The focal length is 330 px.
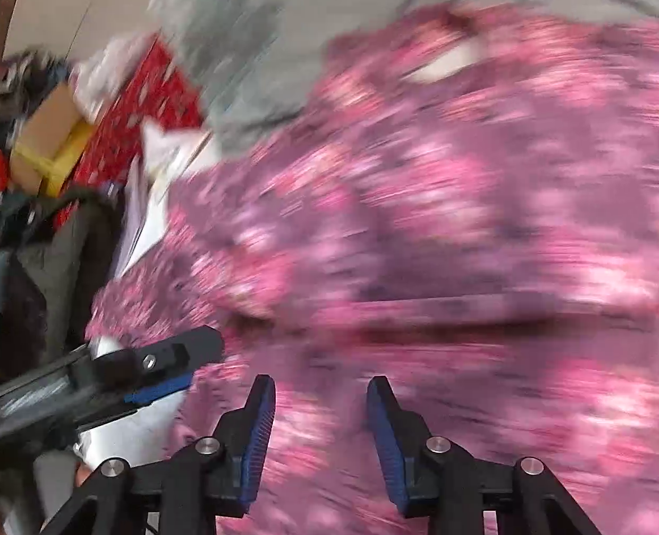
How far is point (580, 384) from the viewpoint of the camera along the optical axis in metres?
0.09

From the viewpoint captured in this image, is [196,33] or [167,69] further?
[167,69]

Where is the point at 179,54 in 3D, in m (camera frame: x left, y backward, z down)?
(0.168, -0.289, -0.254)

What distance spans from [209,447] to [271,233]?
0.579 ft

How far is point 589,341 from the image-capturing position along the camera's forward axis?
9.5cm

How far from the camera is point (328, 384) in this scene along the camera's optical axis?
155mm

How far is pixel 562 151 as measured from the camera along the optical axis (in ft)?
0.42

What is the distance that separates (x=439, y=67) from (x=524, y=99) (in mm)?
62

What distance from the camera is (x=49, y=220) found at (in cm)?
48.6

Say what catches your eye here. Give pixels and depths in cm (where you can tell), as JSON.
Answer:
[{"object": "garment", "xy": [493, 229], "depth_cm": 13.6}, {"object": "dark jacket", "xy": [45, 254], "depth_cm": 43.4}, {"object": "cardboard box", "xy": [45, 139]}]

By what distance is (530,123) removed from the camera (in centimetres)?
14.3

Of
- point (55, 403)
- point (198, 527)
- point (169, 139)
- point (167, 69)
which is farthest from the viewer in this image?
point (169, 139)

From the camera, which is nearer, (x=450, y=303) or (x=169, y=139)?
(x=450, y=303)

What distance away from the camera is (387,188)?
18.3 cm

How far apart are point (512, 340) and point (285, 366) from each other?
0.12 m

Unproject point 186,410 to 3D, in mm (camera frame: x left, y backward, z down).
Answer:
(103, -202, 102)

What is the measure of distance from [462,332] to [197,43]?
0.36 meters

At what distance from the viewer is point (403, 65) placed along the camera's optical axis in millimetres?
196
